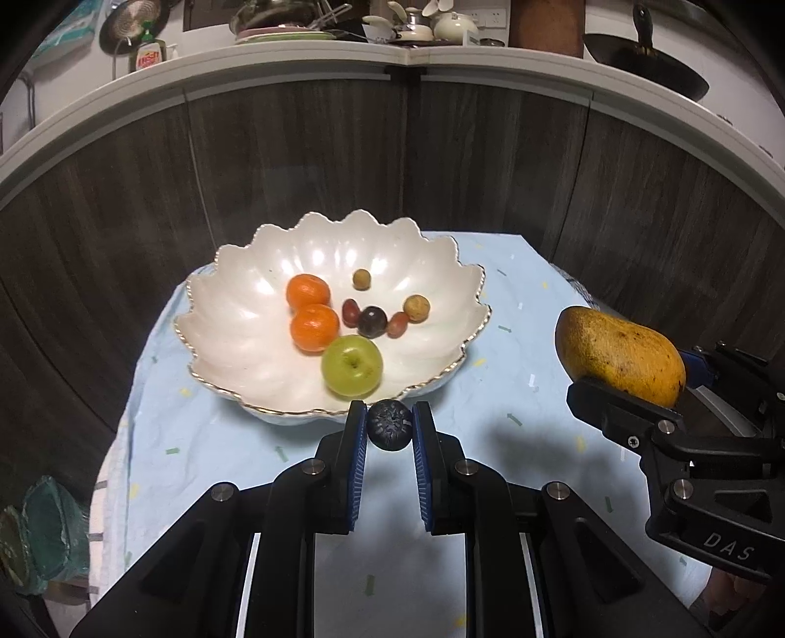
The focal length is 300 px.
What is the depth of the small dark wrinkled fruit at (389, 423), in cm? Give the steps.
True size ≈ 2.1 cm
Edge pixels: (388, 450), (390, 399)
Size in pixels = √((390 − 388)² + (450 − 399)²) = 51 px
Distance = focal length × true size ÷ size in pixels = 300 × 2.1 ÷ 51 = 12.4 cm
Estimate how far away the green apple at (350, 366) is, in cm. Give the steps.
True size ≈ 4.6 cm
Edge pixels: (321, 366), (382, 366)
Size in pixels = 382 − 321 = 61 px
Distance = focal length × true size ÷ size in pixels = 300 × 4.6 ÷ 61 = 22.6 cm
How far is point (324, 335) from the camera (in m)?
0.257
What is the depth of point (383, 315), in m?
0.282
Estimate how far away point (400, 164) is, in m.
0.609
